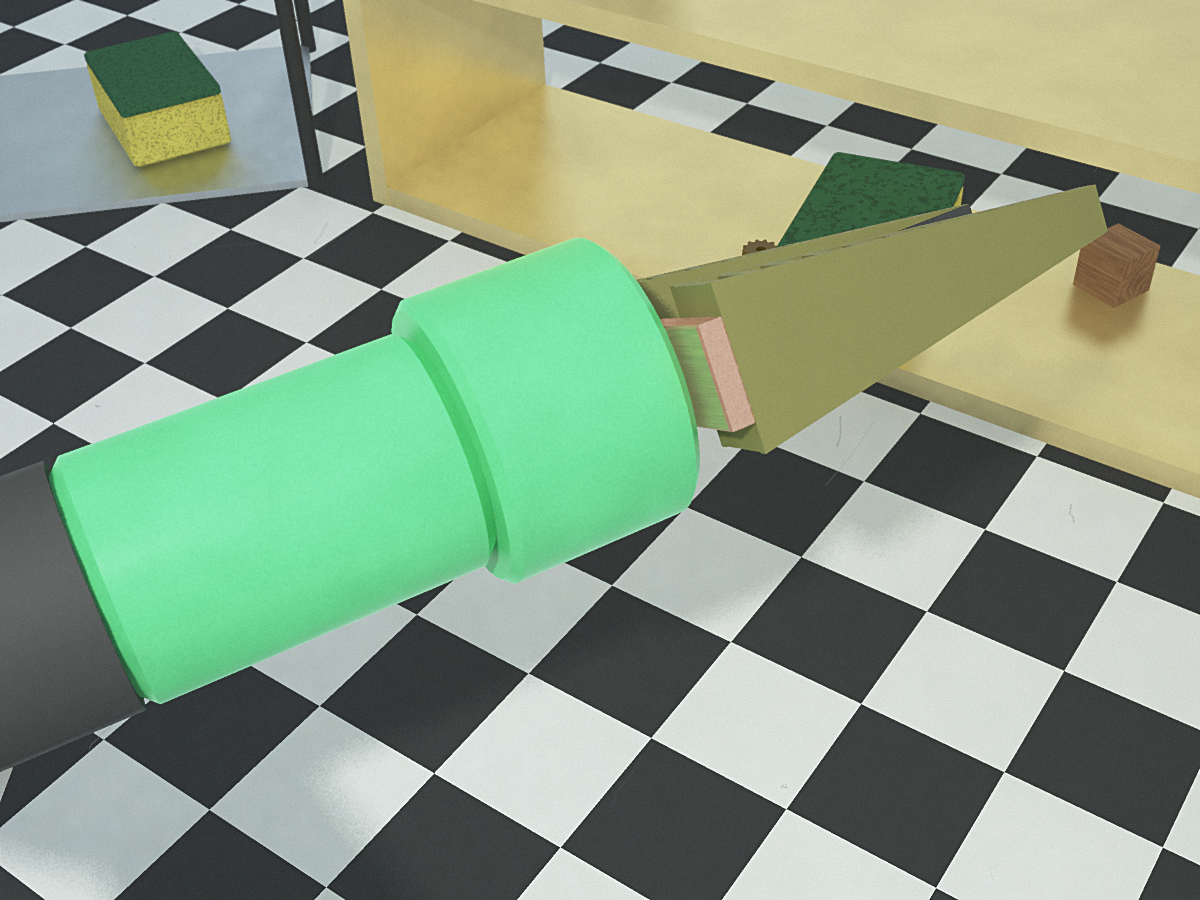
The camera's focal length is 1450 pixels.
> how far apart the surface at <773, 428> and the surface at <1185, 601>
38.7 cm
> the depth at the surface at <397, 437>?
28.3 cm
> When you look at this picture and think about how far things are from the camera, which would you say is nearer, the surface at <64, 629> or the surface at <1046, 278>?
the surface at <64, 629>
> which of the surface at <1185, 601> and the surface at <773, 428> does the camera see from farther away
the surface at <1185, 601>
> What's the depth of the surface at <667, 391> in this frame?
29.3 cm
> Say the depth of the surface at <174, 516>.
27.1 cm
